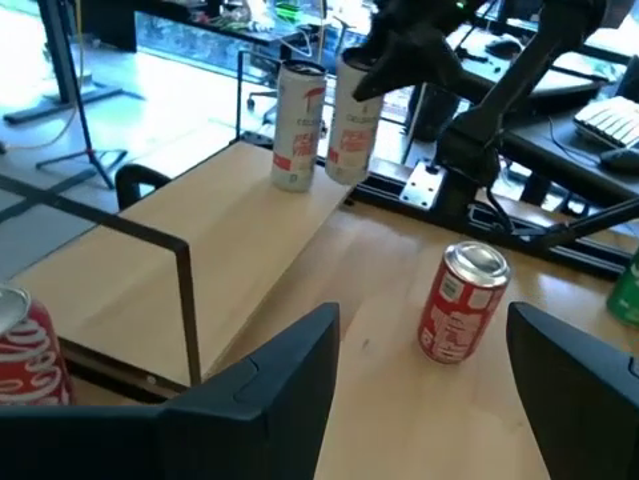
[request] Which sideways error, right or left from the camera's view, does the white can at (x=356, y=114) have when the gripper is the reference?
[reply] Left.
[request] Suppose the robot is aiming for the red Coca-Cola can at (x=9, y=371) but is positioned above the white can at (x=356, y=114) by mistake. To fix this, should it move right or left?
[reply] Left.
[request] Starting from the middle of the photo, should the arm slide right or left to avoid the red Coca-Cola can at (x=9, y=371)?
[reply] Right.
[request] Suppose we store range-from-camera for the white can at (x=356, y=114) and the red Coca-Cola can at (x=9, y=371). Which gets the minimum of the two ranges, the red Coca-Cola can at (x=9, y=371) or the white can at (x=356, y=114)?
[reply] The red Coca-Cola can.
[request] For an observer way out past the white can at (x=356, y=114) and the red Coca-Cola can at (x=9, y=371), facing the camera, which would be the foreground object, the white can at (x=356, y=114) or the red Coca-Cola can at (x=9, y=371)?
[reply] The white can.
